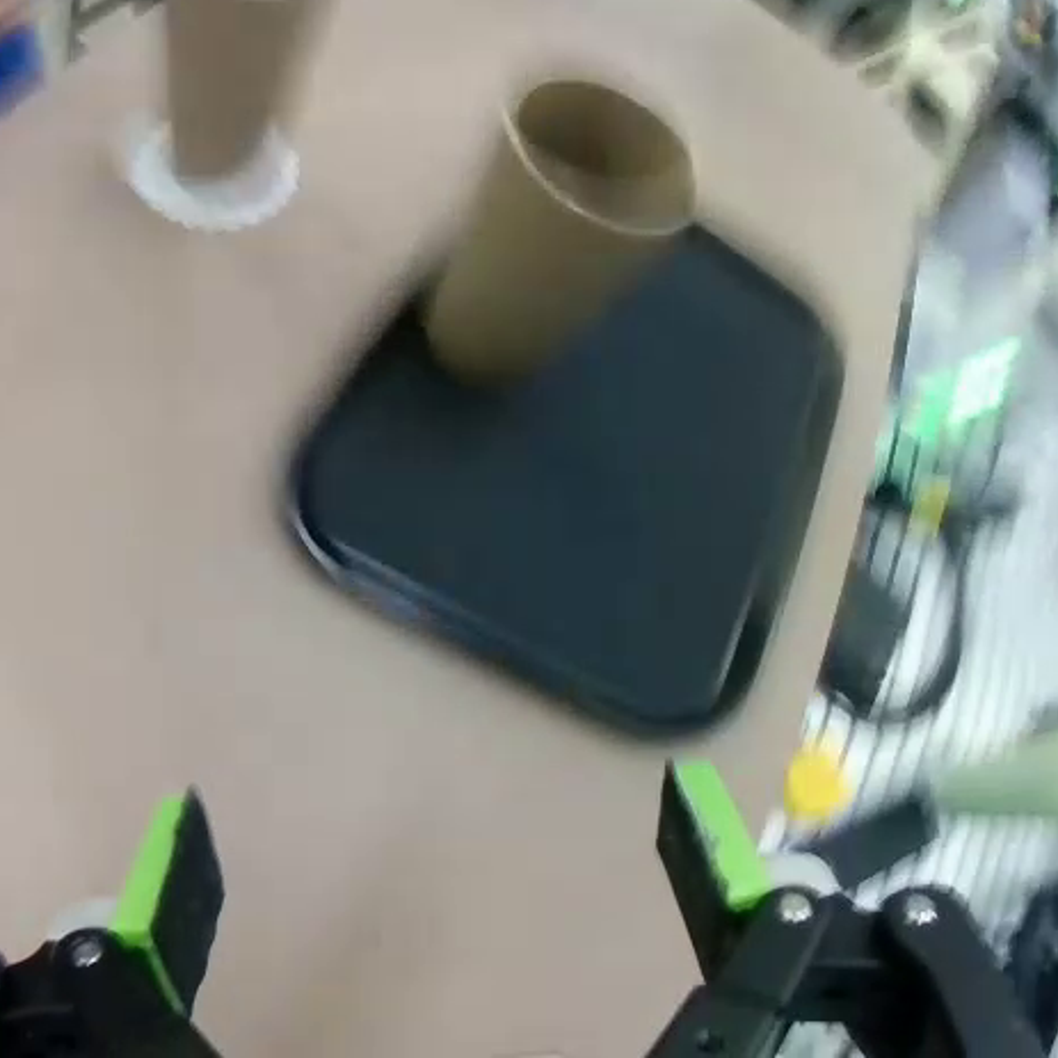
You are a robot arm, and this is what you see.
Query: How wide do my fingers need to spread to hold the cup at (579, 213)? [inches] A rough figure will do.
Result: 3 in.
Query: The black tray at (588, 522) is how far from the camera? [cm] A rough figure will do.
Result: 41 cm.
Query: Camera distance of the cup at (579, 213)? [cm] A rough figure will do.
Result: 28 cm.
